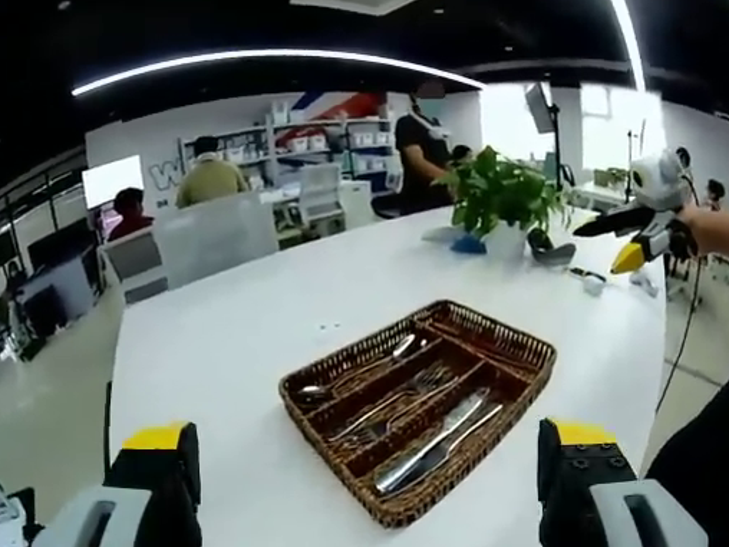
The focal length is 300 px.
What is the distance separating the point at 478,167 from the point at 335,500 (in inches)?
33.39

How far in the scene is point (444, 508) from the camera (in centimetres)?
24.2

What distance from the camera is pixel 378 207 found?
199.2 cm

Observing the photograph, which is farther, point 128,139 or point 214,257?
point 128,139

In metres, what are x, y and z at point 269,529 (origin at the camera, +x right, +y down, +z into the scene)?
(-0.101, 0.270, 0.225)

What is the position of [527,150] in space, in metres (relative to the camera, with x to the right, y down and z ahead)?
(2.877, -2.236, 4.512)

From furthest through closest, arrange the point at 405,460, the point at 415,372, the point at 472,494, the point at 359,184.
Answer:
1. the point at 359,184
2. the point at 415,372
3. the point at 405,460
4. the point at 472,494

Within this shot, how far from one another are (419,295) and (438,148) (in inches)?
46.30

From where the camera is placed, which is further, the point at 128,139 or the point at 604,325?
the point at 128,139

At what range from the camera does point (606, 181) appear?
2.892 metres

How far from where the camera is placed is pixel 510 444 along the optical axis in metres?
0.305

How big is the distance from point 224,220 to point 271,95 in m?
5.028

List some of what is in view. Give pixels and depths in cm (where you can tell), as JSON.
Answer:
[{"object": "brown woven wicker tray", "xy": [501, 418]}, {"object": "green plant", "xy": [498, 195], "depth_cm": 73.9}]

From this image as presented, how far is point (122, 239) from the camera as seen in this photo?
1.474 m

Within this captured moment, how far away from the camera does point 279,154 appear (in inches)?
197.72

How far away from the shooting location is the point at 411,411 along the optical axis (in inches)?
14.91

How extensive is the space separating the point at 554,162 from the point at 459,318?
80.76 inches

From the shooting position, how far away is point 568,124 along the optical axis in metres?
3.813
